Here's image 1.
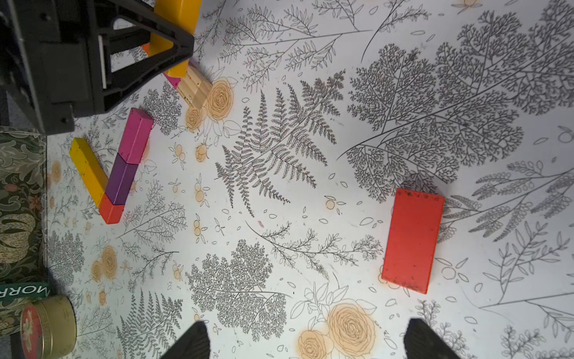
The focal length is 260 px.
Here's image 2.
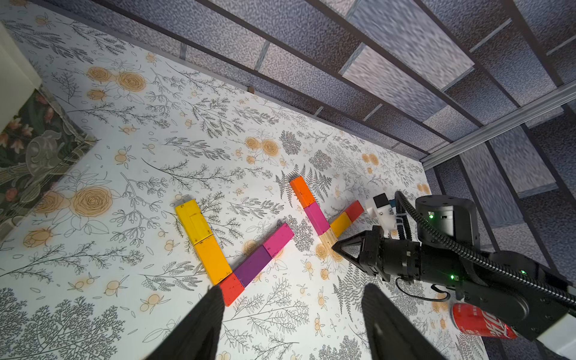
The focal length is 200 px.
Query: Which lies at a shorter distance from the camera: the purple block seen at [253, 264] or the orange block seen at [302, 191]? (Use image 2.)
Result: the purple block
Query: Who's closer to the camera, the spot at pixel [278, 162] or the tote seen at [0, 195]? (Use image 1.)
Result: the spot at pixel [278, 162]
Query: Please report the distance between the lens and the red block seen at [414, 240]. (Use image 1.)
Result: 16.1cm
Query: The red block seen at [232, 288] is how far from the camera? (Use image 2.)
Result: 29.0cm
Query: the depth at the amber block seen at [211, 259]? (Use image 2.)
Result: 29.1cm
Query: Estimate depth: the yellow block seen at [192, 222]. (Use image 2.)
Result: 29.8cm
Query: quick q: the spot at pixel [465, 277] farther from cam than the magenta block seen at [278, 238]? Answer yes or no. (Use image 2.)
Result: no
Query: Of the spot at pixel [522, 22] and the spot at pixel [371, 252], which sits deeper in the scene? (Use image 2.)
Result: the spot at pixel [522, 22]
